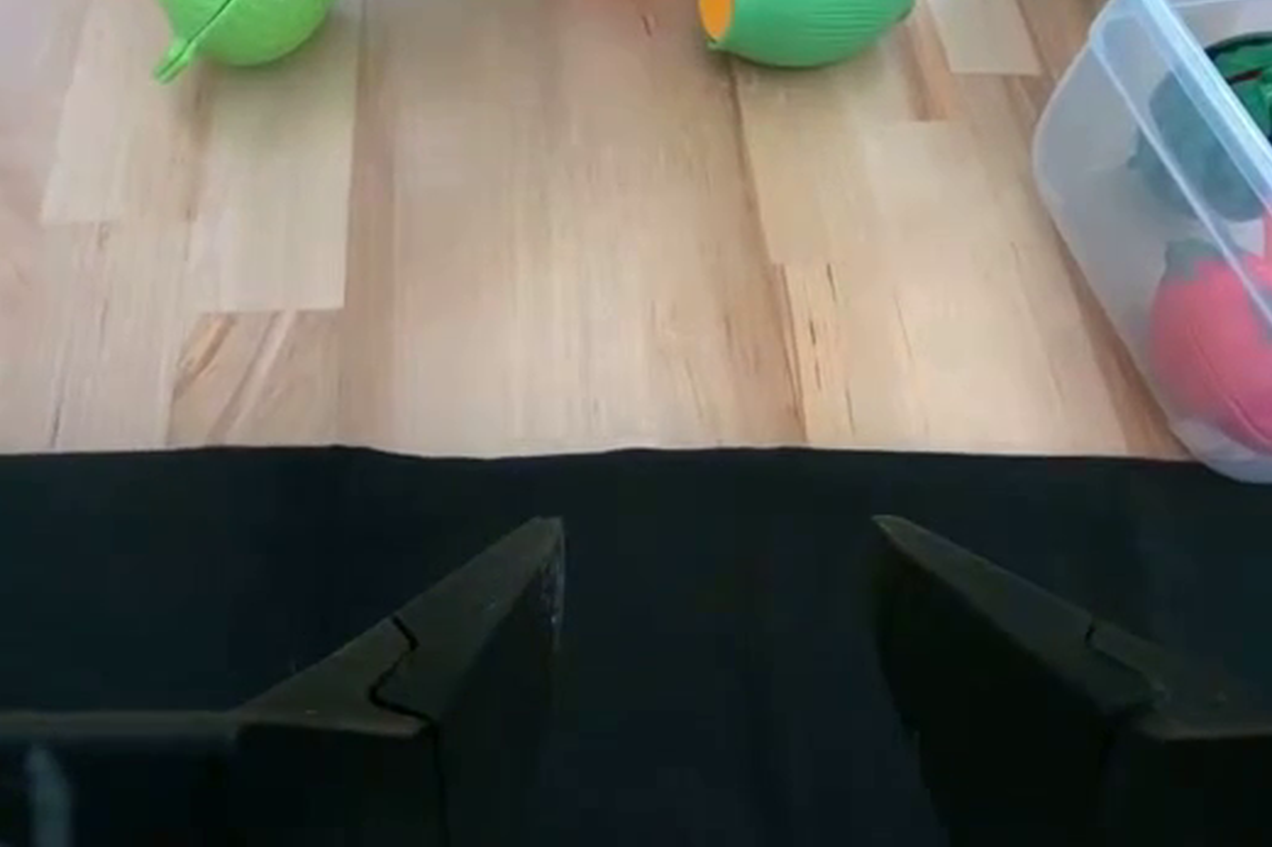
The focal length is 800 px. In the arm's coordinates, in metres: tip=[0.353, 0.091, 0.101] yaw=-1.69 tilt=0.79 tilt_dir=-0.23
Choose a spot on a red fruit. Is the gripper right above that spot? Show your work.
Red fruit: pixel (1224, 362)
Where the gripper would land: (646, 653)
Offset right in the image ≈ 0.170 m
Offset up in the image ≈ 0.084 m
Image right, in the arm's axes = (cos(yaw), sin(yaw)) = (cos(-1.69), sin(-1.69)) = (-0.119, -0.993)
Image up, in the arm's axes = (-sin(yaw), cos(yaw)) = (0.993, -0.119)
Move = offset right × image right + offset up × image up = 0.170 × (-0.119, -0.993) + 0.084 × (0.993, -0.119) = (0.063, -0.179) m
New position = tip + move = (0.353, 0.091) + (0.063, -0.179) = (0.416, -0.088) m
Length of the move = √(0.063² + (-0.179)²) = 0.190 m
Lined up (within 0.02 m)? 0.190 ≥ 0.02, so no
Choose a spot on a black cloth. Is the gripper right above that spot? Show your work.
Black cloth: pixel (123, 579)
Where the gripper would land: (646, 653)
Offset right in the image ≈ -0.125 m
Offset up in the image ≈ 0.011 m
Image right, in the arm's axes = (cos(yaw), sin(yaw)) = (cos(-1.69), sin(-1.69)) = (-0.119, -0.993)
Image up, in the arm's axes = (-sin(yaw), cos(yaw)) = (0.993, -0.119)
Move = offset right × image right + offset up × image up = -0.125 × (-0.119, -0.993) + 0.011 × (0.993, -0.119) = (0.026, 0.123) m
New position = tip + move = (0.353, 0.091) + (0.026, 0.123) = (0.379, 0.214) m
Length of the move = √(0.026² + 0.123²) = 0.126 m
Lined up (within 0.02 m)? 0.126 ≥ 0.02, so no
